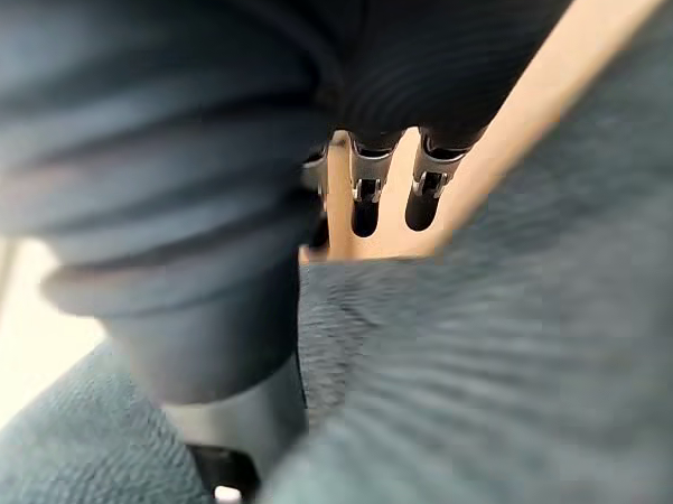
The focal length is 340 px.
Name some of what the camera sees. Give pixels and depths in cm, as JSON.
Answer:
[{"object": "cushion", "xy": [524, 350], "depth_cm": 5.0}]

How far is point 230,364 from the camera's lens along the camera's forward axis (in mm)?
66

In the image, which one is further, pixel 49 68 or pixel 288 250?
pixel 288 250

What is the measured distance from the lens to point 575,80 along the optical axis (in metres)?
0.186

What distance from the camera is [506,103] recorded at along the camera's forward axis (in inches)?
8.61

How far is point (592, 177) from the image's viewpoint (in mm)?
60

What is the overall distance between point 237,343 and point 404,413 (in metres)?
0.033

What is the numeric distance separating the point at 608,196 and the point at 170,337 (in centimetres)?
7.9

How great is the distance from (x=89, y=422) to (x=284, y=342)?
3.87 inches

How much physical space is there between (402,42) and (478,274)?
0.152 ft

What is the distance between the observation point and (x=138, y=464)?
10.3cm

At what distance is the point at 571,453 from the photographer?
0.127 feet

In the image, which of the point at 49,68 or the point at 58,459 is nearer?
the point at 49,68

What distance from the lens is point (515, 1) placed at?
0.062m

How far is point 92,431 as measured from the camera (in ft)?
0.379

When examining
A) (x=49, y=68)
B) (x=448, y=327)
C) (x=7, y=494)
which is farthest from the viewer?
(x=7, y=494)

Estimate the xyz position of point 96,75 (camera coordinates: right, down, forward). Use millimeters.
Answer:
(-28, -21, 41)

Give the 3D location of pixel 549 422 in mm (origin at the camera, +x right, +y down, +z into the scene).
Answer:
(26, 21, 42)
